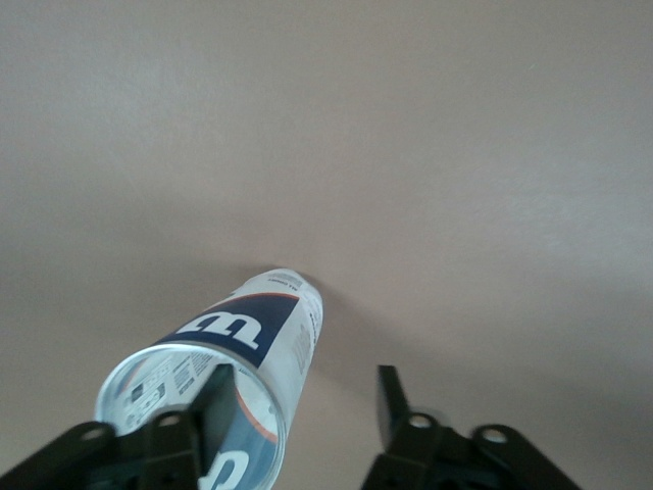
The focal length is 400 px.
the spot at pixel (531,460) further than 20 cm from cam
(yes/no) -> no
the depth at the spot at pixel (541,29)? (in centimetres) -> approx. 31.3 cm
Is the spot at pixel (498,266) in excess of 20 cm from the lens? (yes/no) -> yes
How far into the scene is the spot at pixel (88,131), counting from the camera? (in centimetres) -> approx. 35.1 cm
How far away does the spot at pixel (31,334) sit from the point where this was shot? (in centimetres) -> approx. 37.6 cm
